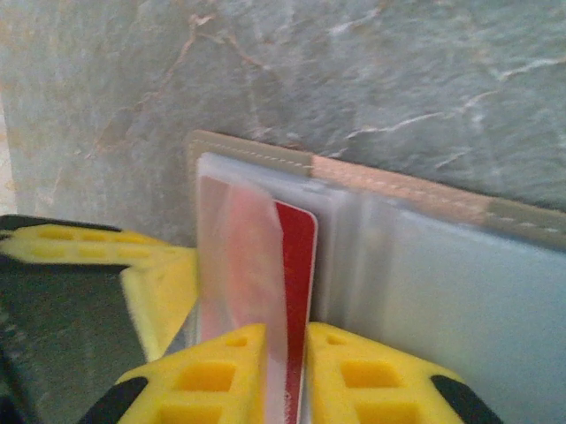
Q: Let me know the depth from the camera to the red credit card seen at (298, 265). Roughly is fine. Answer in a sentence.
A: The range from the camera to the red credit card seen at (298, 265) is 97 mm.
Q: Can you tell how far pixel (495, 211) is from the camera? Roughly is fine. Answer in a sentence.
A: Along the camera's viewing axis, pixel (495, 211) is 66 mm out.
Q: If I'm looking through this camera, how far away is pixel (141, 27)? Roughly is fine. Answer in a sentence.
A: Pixel (141, 27) sits 154 mm from the camera.
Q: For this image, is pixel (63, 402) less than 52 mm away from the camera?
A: no
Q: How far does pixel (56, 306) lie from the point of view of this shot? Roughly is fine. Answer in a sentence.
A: Seen from the camera, pixel (56, 306) lies at a depth of 91 mm.
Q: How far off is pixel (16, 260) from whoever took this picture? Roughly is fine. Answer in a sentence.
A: Pixel (16, 260) appears at a camera distance of 94 mm.
